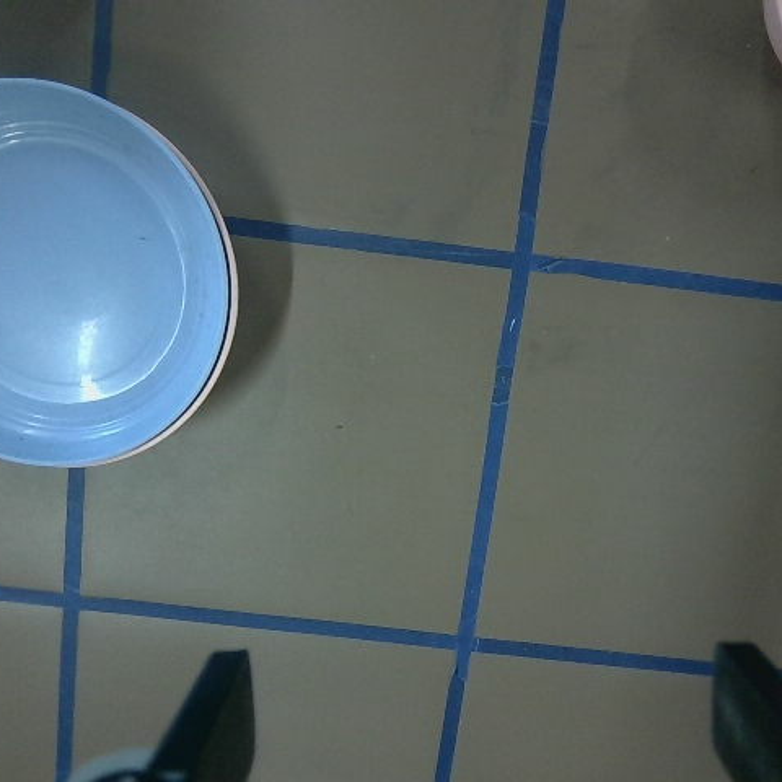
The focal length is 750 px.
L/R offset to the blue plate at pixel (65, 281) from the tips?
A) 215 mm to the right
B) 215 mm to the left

B)

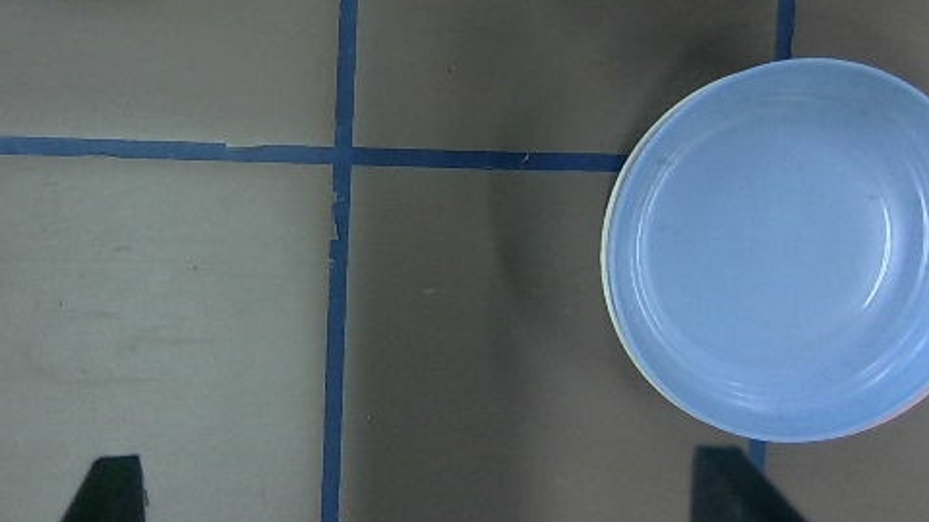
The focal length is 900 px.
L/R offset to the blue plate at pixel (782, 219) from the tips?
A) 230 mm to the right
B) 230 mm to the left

A)

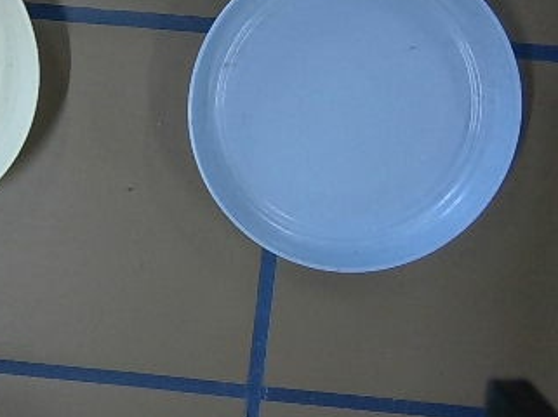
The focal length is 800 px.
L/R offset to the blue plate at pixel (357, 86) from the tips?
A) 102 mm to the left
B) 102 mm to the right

B)

